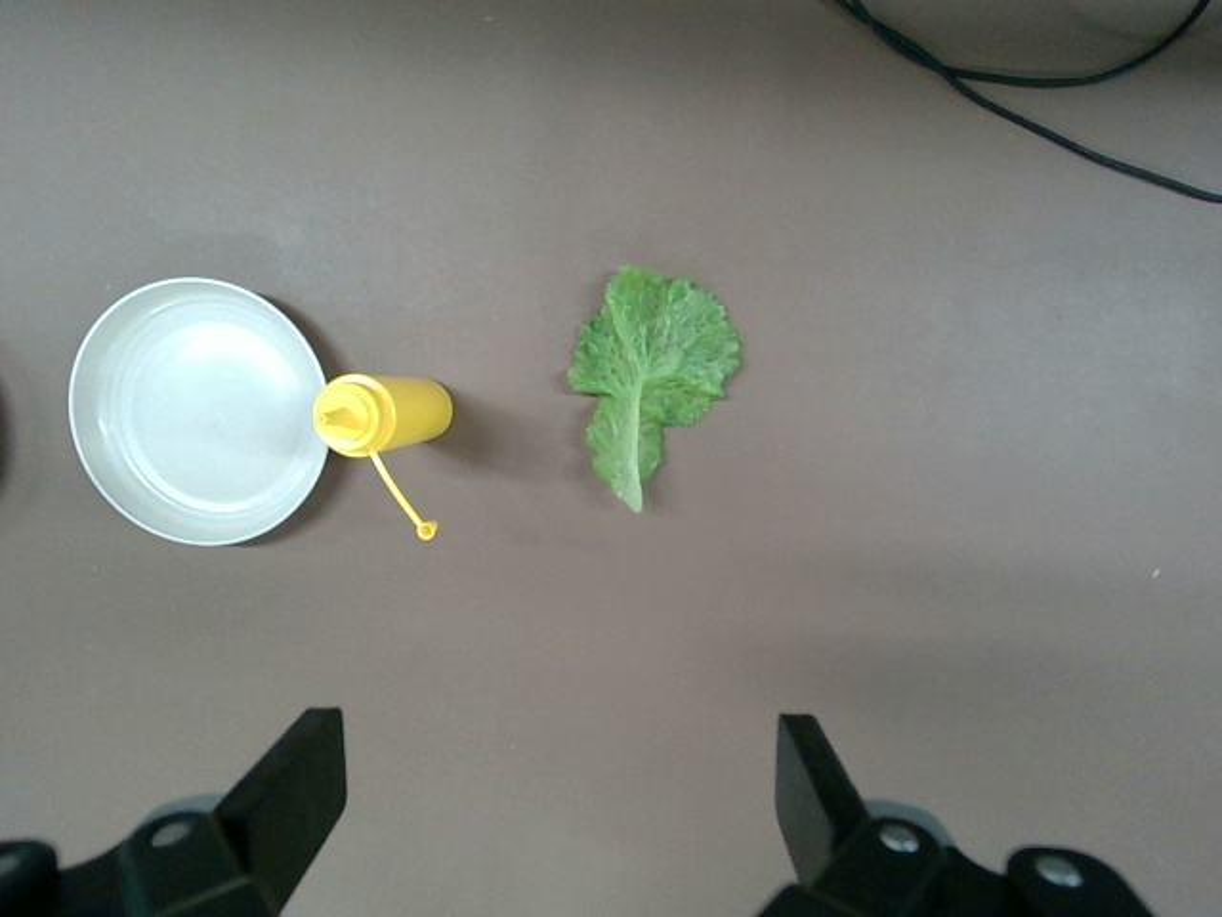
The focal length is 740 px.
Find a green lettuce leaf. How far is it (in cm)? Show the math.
Position in the image: (659, 352)
Opposite edges: (589, 444), (702, 290)
Span in the image = √((702 − 589)² + (444 − 290)²) = 191 px
Real span ≈ 13.9 cm
Depth = focal length × real span ÷ span in the image = 740 × 13.9 ÷ 191 = 53.9 cm
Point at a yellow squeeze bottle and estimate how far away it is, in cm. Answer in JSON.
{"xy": [367, 415], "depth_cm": 41.4}
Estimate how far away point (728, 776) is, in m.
0.586
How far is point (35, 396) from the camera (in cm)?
57.3
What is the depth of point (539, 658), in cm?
58.1
